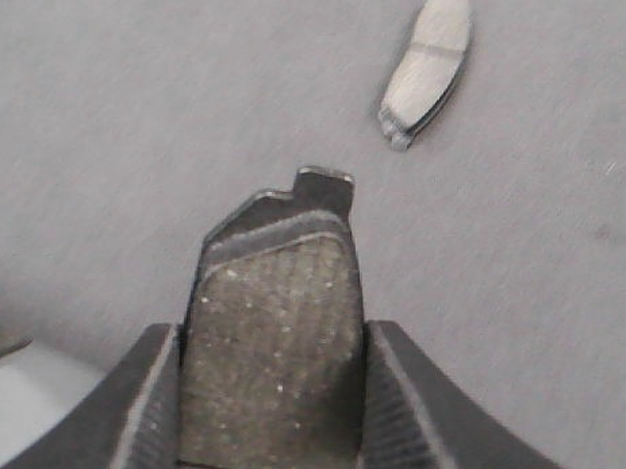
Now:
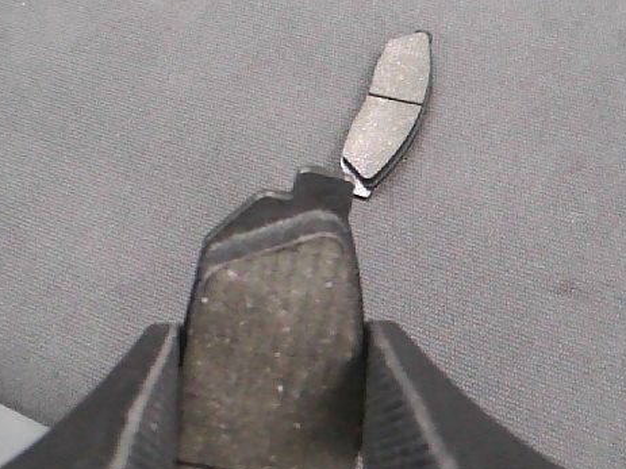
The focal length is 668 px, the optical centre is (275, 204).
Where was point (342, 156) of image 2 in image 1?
[383, 104]
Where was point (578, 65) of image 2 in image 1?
[616, 21]
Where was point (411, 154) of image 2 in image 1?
[452, 103]
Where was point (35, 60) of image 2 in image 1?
[79, 14]
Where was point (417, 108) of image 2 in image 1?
[458, 59]
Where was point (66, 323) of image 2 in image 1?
[112, 264]
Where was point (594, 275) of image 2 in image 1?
out of view
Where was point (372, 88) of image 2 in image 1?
[414, 40]
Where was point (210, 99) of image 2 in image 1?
[251, 52]
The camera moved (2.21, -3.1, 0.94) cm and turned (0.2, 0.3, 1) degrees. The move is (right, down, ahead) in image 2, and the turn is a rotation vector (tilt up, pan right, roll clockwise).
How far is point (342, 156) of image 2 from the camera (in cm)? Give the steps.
In image 1: (383, 104)
Lens distortion: small
Corrected for the turn = (383, 104) rotated by (-0.2, -0.3, -1) degrees = (378, 105)
Parallax in y = 105 − 156 = -51 px
Pixels from centre = 105 − 204 = -99 px
Depth = (focal length × move down − pixels from centre × move ahead) ÷ parallax = (668 × (-3.1) − (-99) × 0.94) ÷ (-51) = (-2070.8 − (-93.06)) ÷ (-51) = -1977.74 ÷ (-51) = 38.8 cm
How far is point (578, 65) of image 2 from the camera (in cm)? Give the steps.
In image 1: (616, 21)
Lens distortion: small
Corrected for the turn = (616, 21) rotated by (-0.2, -0.3, -1) degrees = (608, 18)
Parallax in y = 18 − 65 = -47 px
Pixels from centre = 18 − 204 = -186 px
Depth = (focal length × move down − pixels from centre × move ahead) ÷ parallax = (668 × (-3.1) − (-186) × 0.94) ÷ (-47) = (-2070.8 − (-174.84)) ÷ (-47) = -1895.96 ÷ (-47) = 40.3 cm
